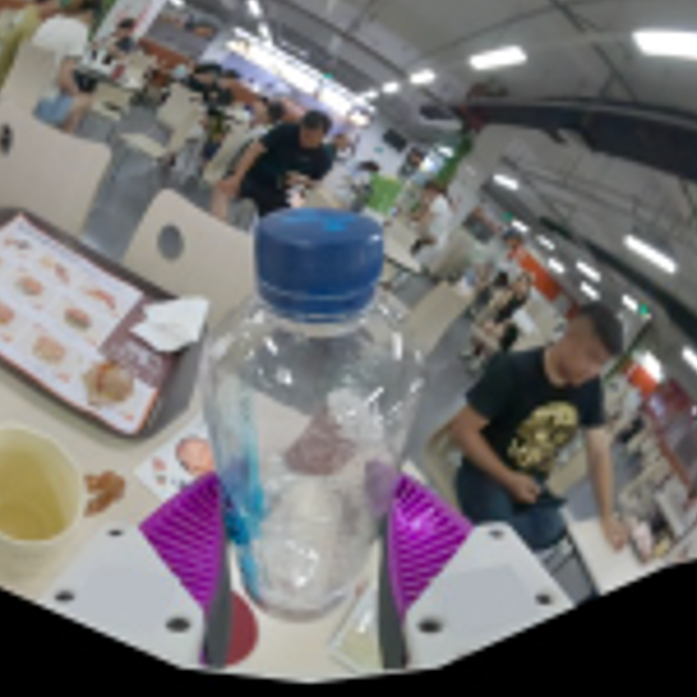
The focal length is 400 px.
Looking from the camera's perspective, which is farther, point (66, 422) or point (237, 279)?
point (237, 279)

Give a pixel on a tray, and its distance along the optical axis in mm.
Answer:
[53, 311], 405 mm

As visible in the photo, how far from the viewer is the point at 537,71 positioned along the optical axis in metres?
3.662

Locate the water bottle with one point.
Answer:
(302, 426)

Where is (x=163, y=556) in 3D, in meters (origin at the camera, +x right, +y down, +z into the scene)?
(-0.043, 0.051, 0.080)

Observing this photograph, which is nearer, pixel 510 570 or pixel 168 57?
pixel 510 570

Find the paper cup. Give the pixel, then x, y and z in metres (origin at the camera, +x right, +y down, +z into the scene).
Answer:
(20,486), at (-0.253, 0.118, 0.223)

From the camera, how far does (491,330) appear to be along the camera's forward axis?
4.353 metres

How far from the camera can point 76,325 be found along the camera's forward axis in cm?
42.0

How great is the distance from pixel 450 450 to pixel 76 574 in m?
1.556

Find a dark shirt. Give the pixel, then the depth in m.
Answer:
(542, 408), 1.221 m

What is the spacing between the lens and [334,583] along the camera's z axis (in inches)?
4.96

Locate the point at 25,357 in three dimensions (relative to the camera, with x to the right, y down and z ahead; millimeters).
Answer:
(-348, 18, 333)

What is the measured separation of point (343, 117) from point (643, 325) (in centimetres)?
698.0

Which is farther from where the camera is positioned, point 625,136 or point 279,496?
point 625,136

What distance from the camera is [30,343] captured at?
0.348 m

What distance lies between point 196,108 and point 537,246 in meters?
6.668

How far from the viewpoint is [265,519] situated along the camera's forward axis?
3.88 inches

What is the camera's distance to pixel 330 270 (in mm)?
76

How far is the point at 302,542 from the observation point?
0.104m

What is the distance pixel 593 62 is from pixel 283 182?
11.436 ft
